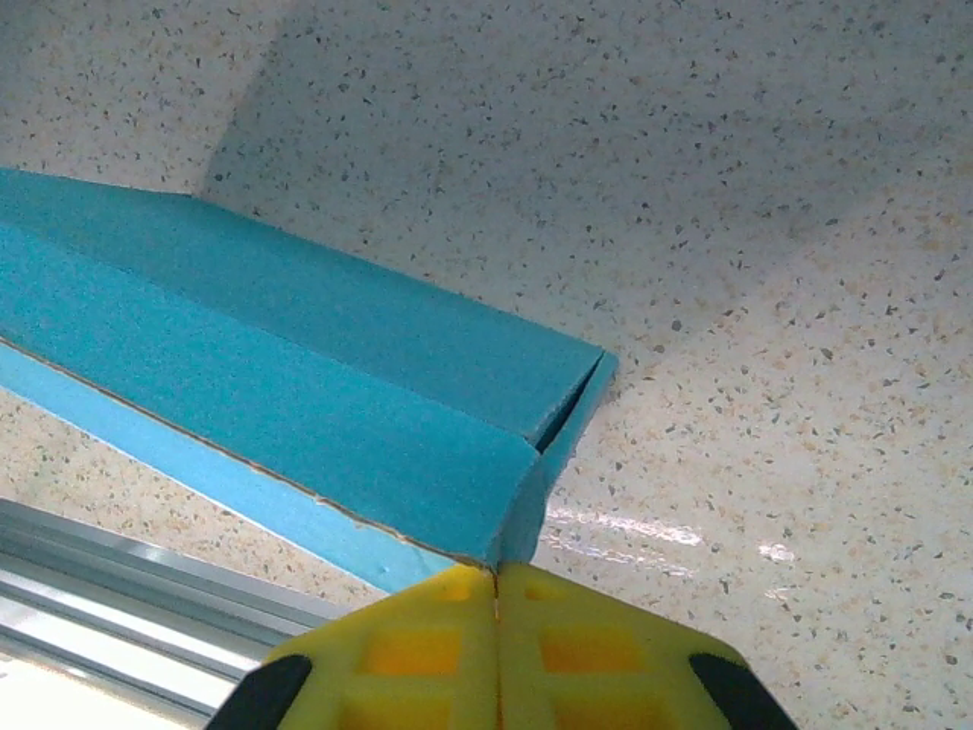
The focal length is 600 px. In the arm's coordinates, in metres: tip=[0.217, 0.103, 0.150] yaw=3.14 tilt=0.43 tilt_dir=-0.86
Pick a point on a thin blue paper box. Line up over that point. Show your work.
Thin blue paper box: at (389, 422)
Spot straight below the gripper: (601, 412)
Gap right in the image ≈ -0.022 m
Gap up in the image ≈ 0.024 m
Image right, in the arm's axes = (cos(yaw), sin(yaw)) = (cos(3.14), sin(3.14)) = (-1.000, 0.002)
Image up, in the arm's axes = (-sin(yaw), cos(yaw)) = (-0.002, -1.000)
Move = gap right · image right + gap up · image up = -0.022 · (-1.000, 0.002) + 0.024 · (-0.002, -1.000) = (0.022, -0.024) m
Target = tip + move = (0.217, 0.103) + (0.022, -0.024) = (0.239, 0.079) m
Length of the move = √(0.022² + (-0.024)²) = 0.033 m
Lined up before moving (within 0.02 m)? 0.033 ≥ 0.02, so no
